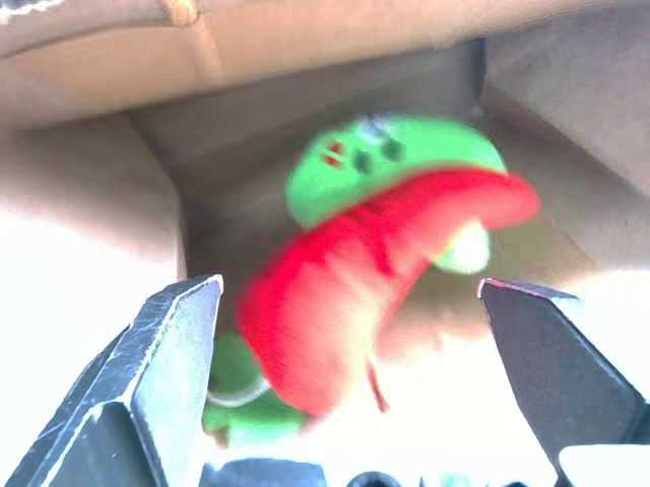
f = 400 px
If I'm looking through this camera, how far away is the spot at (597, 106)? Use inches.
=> 8.9 in
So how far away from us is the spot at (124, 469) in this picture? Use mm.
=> 61 mm
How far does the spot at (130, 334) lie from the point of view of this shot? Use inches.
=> 2.8 in
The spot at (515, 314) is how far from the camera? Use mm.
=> 92 mm
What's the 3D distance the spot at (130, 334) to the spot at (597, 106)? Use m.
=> 0.265 m
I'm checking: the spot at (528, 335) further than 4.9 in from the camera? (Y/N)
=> N
